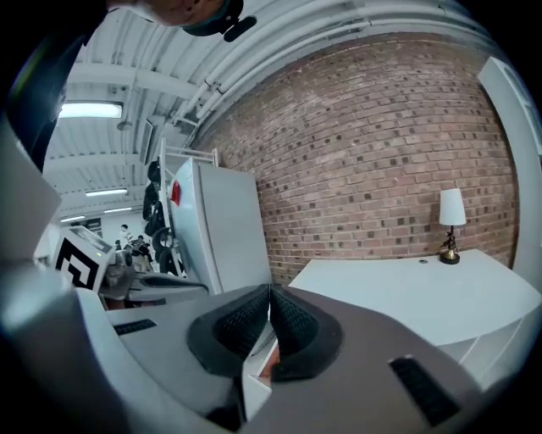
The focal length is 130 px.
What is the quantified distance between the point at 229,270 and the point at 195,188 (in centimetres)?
53.1

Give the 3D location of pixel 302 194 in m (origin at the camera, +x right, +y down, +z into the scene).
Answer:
(0.227, -0.173, 0.912)

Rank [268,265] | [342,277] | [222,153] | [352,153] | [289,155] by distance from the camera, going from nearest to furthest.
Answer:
[342,277], [352,153], [289,155], [268,265], [222,153]

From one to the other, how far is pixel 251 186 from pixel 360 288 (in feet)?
3.20

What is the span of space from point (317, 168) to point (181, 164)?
1.32 metres

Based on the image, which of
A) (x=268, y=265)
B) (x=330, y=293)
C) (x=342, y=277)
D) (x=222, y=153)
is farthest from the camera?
(x=222, y=153)

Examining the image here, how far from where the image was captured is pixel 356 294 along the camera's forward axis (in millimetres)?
444

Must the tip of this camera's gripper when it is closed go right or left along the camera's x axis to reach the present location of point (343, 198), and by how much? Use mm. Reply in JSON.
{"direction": "right", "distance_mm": 471}

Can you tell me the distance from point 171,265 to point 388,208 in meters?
1.63

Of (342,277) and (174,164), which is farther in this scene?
(174,164)

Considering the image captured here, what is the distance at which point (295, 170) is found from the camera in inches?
36.10

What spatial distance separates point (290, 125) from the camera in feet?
2.87

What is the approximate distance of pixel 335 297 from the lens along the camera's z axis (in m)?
0.47

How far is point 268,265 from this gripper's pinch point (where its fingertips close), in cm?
104.5

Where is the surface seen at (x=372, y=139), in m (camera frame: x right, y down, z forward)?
(0.621, -0.487, 0.594)

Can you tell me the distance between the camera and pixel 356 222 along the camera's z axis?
73.1 cm

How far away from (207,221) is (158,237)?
0.38 m

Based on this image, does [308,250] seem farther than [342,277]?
Yes

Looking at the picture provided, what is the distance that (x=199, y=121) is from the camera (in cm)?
127.1

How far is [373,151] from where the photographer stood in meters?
0.61

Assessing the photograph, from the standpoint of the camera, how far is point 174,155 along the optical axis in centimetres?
95.9

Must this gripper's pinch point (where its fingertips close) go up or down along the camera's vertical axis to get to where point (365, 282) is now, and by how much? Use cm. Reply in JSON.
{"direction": "down", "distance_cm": 26.3}

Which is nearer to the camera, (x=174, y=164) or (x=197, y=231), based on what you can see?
(x=197, y=231)

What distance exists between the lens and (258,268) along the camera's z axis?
0.98 m

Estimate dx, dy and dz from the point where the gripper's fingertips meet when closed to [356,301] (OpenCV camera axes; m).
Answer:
(0.348, 0.284, 0.300)

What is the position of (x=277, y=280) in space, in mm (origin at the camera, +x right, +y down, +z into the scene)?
(54, 603, 1152)

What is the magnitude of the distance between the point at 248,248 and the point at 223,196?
411mm
